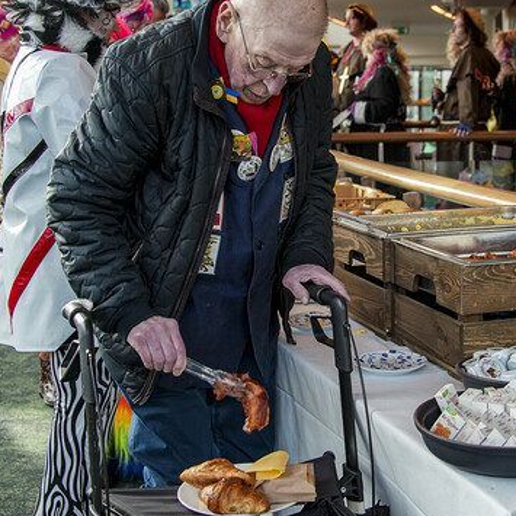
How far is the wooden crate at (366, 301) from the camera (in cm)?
227.1
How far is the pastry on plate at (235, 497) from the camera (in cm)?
145.6
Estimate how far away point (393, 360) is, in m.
1.898
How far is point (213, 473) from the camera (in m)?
1.535
